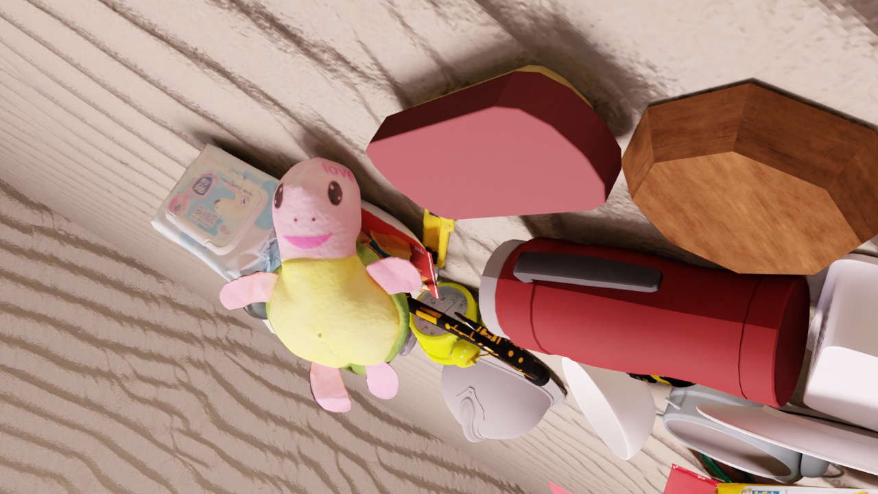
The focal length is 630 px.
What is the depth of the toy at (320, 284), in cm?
56.7
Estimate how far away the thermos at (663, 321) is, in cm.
41.4
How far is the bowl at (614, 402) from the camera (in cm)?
62.7
